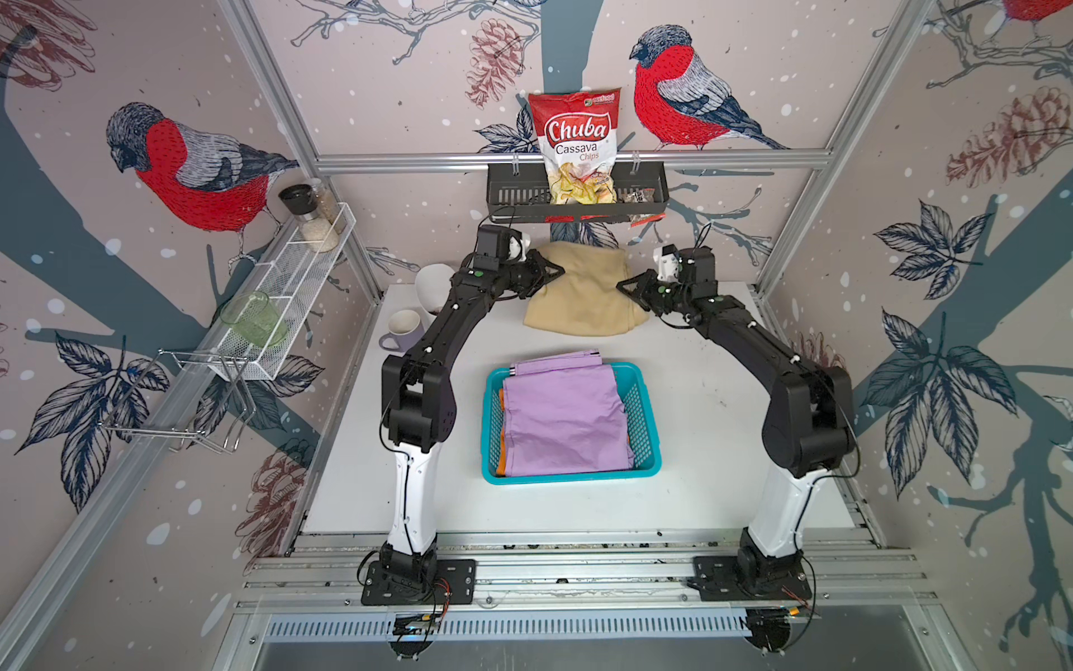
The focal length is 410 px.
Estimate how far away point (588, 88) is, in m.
0.87
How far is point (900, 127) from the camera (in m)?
0.79
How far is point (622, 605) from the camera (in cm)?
73.0
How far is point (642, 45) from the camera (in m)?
0.81
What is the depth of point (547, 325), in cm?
85.9
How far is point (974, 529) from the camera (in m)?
0.67
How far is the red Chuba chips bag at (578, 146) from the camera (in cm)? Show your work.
Opposite edges: (540, 146), (615, 146)
True span ~ 15.5 cm
Span in the image = 615 - 540 = 75 px
Distance = focal length * true span / span in the image = 410 * 15.5 / 75 = 84.7 cm
